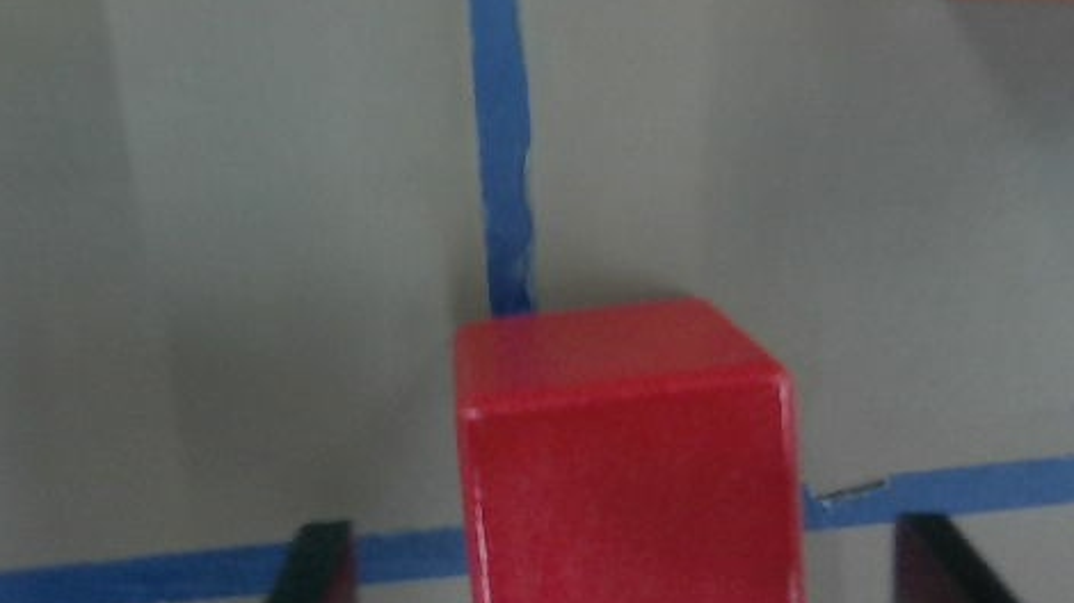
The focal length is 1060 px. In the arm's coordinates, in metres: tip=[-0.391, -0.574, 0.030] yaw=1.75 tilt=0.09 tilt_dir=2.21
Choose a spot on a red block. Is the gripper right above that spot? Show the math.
Red block: at (629, 469)
Going straight down, the gripper lands at: (618, 557)
Error right in the image ≈ 0.001 m
Error up in the image ≈ 0.016 m
Image right, in the arm's axes = (cos(yaw), sin(yaw)) = (cos(1.75), sin(1.75)) = (-0.178, 0.984)
Image up, in the arm's axes = (-sin(yaw), cos(yaw)) = (-0.984, -0.178)
Move = error right × image right + error up × image up = 0.001 × (-0.178, 0.984) + 0.016 × (-0.984, -0.178) = (-0.016, -0.002) m
New position = tip + move = (-0.391, -0.574) + (-0.016, -0.002) = (-0.407, -0.576) m
Distance to move = √((-0.016)² + (-0.002)²) = 0.016 m
Lined up (within 0.02 m)? 0.016 < 0.02, so yes
